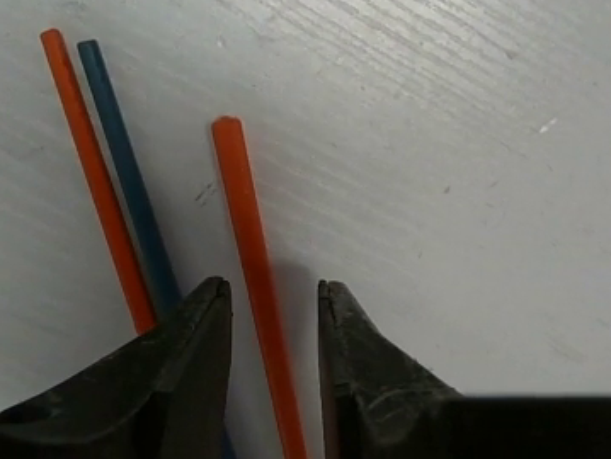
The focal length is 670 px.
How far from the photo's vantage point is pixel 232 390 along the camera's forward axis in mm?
171

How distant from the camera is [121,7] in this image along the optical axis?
14.4 cm

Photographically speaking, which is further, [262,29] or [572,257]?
[572,257]

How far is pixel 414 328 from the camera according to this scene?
0.561 feet

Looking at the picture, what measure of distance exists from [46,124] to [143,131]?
2.2cm

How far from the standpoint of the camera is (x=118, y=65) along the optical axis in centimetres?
14.7

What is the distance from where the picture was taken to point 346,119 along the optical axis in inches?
6.12

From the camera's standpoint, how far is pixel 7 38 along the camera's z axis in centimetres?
14.4

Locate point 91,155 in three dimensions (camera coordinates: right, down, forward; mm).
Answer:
(-49, -17, 151)

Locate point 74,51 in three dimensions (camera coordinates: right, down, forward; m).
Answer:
(-0.051, -0.039, 0.146)

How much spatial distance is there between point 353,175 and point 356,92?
20 millimetres

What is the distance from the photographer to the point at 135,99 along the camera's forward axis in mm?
150

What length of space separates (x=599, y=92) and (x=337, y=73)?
0.209 feet

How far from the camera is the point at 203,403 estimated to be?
0.113 metres

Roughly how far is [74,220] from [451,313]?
9.6 cm

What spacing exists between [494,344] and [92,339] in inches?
4.01

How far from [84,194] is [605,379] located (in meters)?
0.143

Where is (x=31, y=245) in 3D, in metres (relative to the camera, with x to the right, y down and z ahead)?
(-0.064, 0.004, 0.156)

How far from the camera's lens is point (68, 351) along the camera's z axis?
0.164 meters
